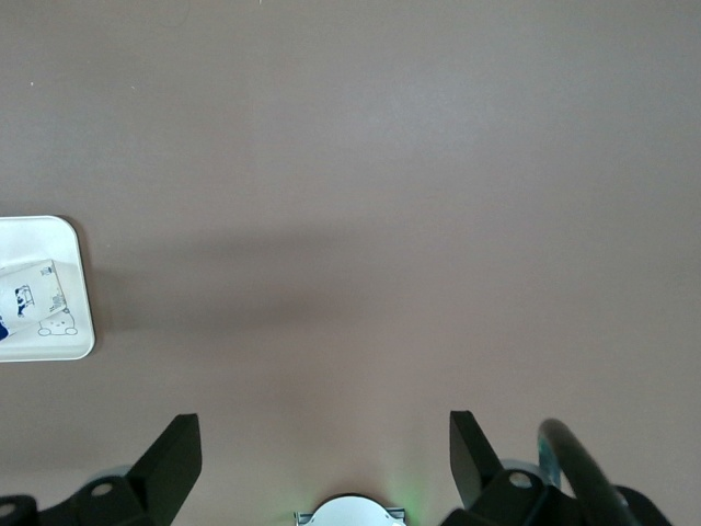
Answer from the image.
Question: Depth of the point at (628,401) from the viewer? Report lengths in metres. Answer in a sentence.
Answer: In camera coordinates, the point at (628,401) has a depth of 0.665 metres.

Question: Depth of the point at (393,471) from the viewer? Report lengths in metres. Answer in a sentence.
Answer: In camera coordinates, the point at (393,471) has a depth of 0.696 metres.

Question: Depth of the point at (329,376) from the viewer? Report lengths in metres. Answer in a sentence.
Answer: In camera coordinates, the point at (329,376) has a depth of 0.656 metres.

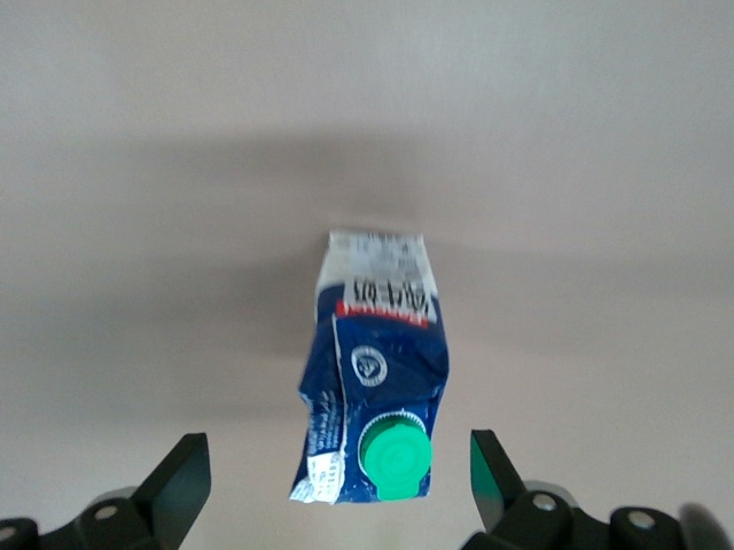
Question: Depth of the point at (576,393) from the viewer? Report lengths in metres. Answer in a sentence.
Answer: In camera coordinates, the point at (576,393) has a depth of 0.404 metres.

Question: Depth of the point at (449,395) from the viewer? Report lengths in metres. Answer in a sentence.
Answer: In camera coordinates, the point at (449,395) has a depth of 0.407 metres.

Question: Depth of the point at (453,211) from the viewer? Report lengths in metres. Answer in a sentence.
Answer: In camera coordinates, the point at (453,211) has a depth of 0.343 metres.

